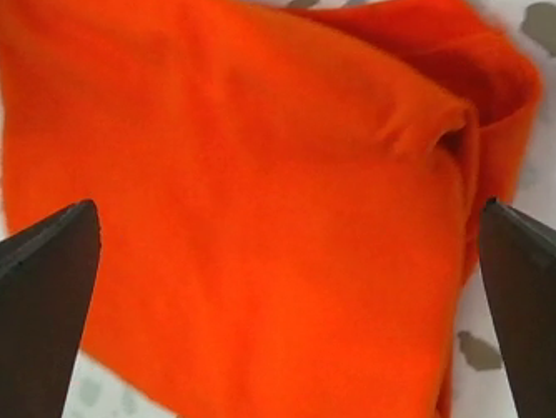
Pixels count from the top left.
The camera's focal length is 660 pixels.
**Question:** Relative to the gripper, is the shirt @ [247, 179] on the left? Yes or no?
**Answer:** yes

